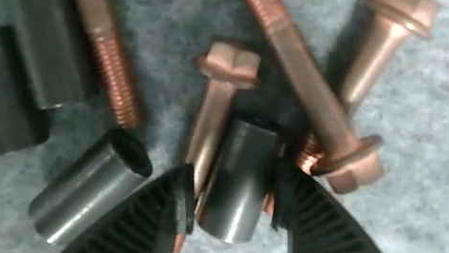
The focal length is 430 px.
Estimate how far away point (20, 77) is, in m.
0.117
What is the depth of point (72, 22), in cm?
11.4
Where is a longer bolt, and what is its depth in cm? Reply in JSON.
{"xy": [229, 65], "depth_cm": 11.2}
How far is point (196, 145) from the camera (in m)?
0.121
